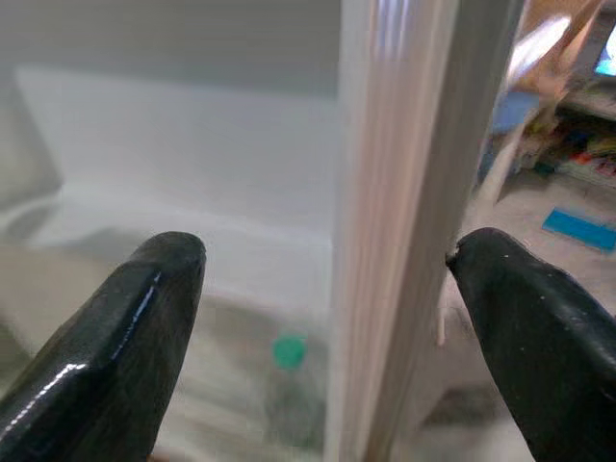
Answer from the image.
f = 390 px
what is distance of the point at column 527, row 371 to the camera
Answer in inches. 2.8 in.
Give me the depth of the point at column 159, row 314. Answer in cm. 6.6 cm.
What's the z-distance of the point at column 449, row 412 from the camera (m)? 0.888 m.
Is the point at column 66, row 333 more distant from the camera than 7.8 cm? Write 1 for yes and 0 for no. 0
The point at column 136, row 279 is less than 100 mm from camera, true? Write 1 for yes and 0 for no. 1
